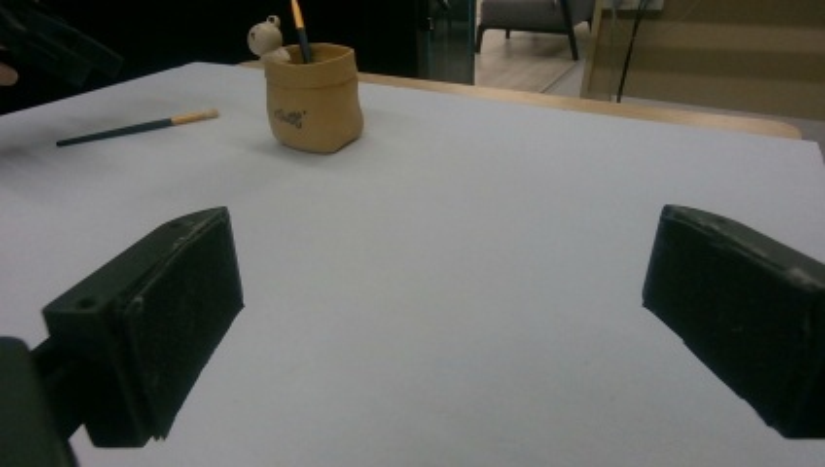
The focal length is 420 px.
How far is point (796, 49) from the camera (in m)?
1.139
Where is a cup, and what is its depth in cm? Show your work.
Location: (314, 106)
Edges: (266, 102), (357, 95)
Size in pixels = √((357 − 266)² + (102 − 95)²) = 91 px
Actual size ≈ 7.9 cm
Distance = focal length × actual size ÷ size in pixels = 420 × 7.9 ÷ 91 = 36.5 cm
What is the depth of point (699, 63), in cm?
127.3
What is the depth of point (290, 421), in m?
0.171
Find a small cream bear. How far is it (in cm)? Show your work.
Location: (265, 37)
Edges: (250, 46), (280, 38)
Size in pixels = √((280 − 250)² + (46 − 38)²) = 31 px
Actual size ≈ 2.5 cm
Distance = focal length × actual size ÷ size in pixels = 420 × 2.5 ÷ 31 = 33.9 cm
